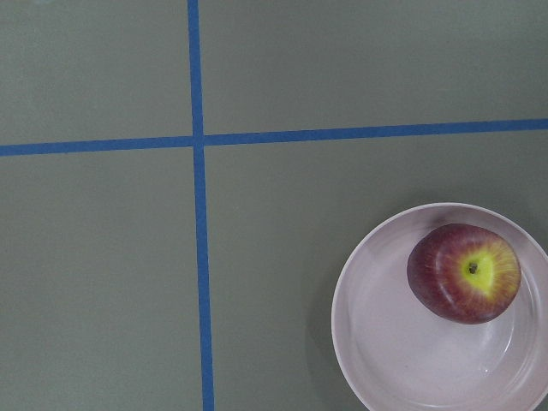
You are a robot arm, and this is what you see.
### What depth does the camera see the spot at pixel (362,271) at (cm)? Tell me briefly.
Looks like 35.3 cm.

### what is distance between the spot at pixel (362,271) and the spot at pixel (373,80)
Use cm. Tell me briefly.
Around 17.9 cm, point to point.

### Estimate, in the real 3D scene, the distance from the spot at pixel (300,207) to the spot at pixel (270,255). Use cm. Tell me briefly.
Just about 5.3 cm.

